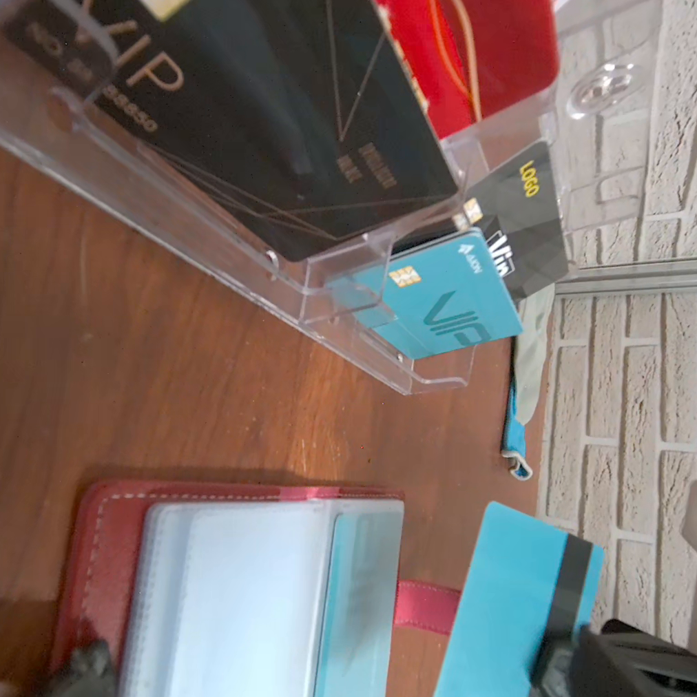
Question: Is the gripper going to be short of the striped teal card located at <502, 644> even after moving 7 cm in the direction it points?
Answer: No.

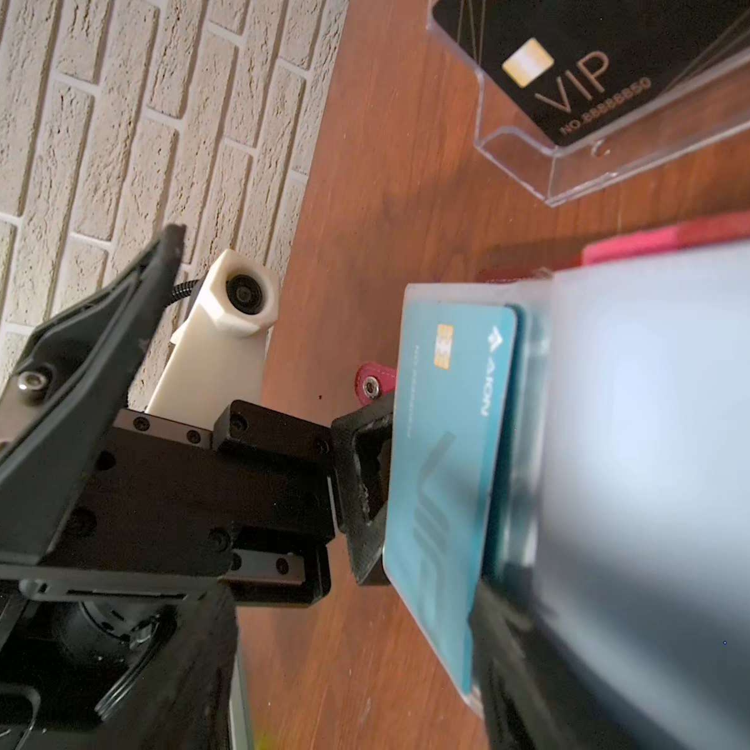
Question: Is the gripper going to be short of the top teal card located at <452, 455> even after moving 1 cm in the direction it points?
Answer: Yes.

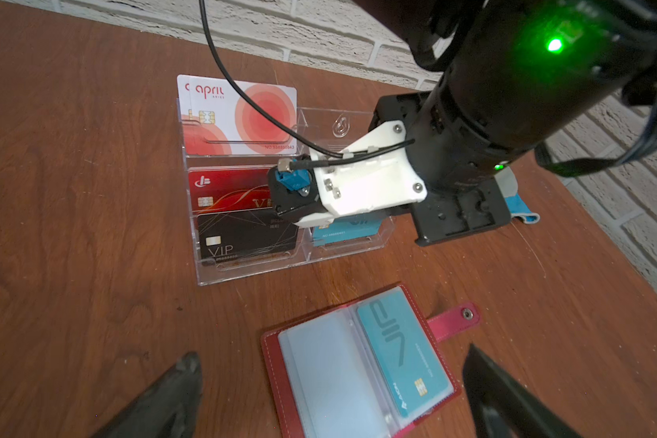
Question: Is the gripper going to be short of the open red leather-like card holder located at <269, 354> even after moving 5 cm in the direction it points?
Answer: Yes.

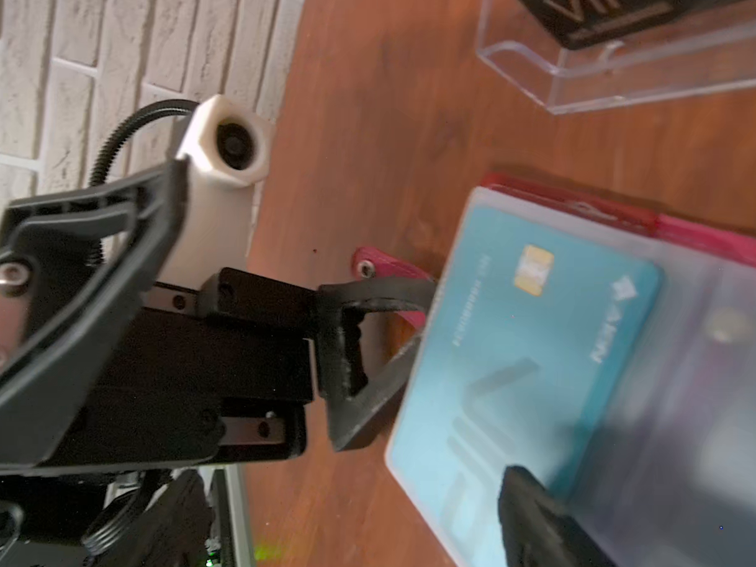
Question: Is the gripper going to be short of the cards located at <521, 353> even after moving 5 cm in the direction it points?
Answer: No.

